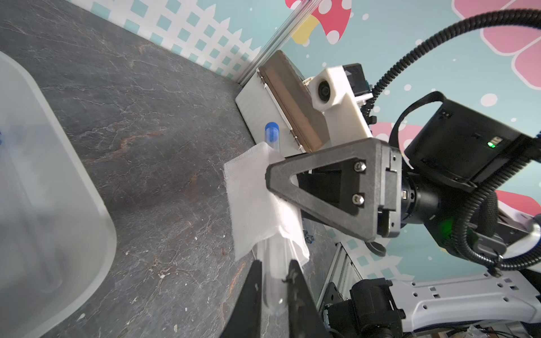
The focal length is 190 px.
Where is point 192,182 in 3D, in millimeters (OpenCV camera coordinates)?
(-143, 30, 337)

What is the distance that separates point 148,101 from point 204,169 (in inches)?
6.27

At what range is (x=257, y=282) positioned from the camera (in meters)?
0.077

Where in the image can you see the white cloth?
(252, 204)

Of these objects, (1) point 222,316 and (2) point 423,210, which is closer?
(2) point 423,210

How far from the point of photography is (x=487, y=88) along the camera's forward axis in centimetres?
47.9

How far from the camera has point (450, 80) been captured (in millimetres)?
513

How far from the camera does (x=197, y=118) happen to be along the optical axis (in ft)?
1.460

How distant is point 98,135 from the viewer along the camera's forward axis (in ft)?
0.850

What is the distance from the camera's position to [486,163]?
0.466ft

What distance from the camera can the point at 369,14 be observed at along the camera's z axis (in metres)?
0.598

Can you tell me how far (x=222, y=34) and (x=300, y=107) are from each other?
355mm

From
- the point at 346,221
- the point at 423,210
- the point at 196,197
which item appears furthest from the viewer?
the point at 196,197

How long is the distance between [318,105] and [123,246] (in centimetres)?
25.7

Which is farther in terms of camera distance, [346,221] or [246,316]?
[346,221]

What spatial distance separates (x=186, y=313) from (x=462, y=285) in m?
0.434

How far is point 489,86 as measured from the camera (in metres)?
0.478

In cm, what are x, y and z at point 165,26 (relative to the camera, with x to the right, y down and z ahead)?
(-28.7, -34.6, 50.3)
